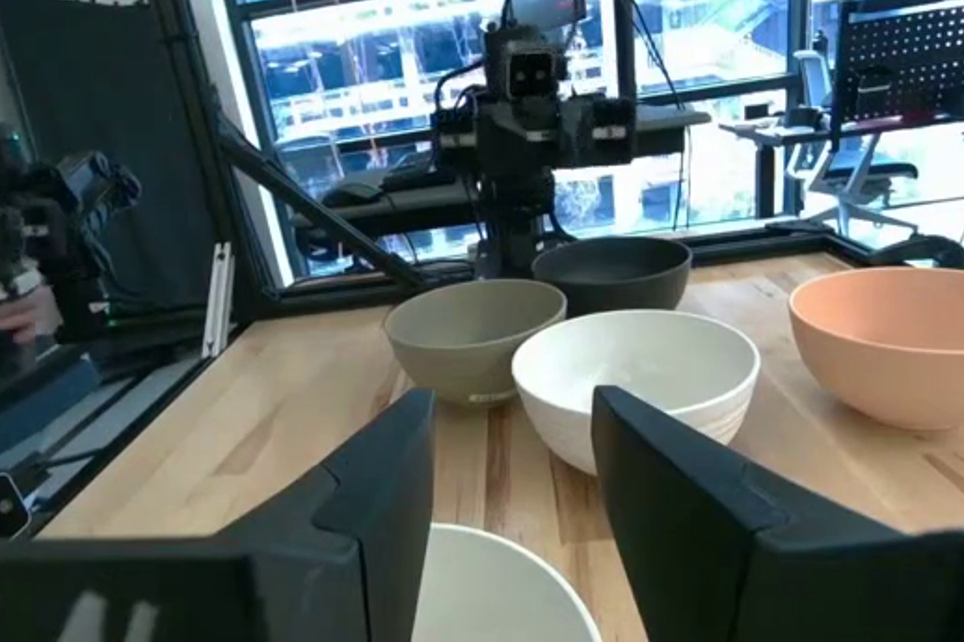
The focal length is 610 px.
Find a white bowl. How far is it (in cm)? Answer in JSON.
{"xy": [669, 354], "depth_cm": 43.0}
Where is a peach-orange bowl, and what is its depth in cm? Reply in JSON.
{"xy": [942, 378], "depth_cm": 34.0}
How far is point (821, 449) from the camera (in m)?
0.386
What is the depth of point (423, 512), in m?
0.091
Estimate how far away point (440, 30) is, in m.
3.457
